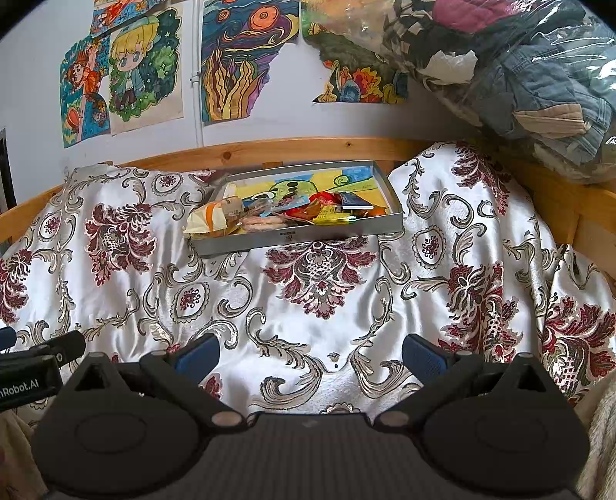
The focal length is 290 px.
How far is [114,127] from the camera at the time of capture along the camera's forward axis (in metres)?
0.62

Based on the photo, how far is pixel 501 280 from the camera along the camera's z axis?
26.3 cm

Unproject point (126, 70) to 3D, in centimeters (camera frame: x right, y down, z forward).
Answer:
(-53.0, -56.5, 54.2)

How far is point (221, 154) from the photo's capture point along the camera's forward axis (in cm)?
61.7

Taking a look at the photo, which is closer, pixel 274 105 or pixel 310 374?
pixel 310 374

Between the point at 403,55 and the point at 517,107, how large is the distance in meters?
0.21

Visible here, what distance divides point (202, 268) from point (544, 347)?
0.49 m

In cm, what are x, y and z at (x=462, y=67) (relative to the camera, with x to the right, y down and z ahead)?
(23.9, -31.6, 32.3)

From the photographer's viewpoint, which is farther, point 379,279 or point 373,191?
point 373,191

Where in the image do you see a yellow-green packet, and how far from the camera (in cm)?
(333, 219), 39.7 cm

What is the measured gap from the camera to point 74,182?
0.43 m

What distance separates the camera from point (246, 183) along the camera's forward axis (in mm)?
639

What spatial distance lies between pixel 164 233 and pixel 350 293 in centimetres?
33.1

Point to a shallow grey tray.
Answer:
(297, 239)

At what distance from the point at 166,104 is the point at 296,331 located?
686 millimetres

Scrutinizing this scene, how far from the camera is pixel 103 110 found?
589 mm

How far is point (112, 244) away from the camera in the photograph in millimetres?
380

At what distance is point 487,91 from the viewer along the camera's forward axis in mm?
325

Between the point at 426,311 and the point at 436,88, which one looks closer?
the point at 426,311

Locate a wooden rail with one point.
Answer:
[293,148]
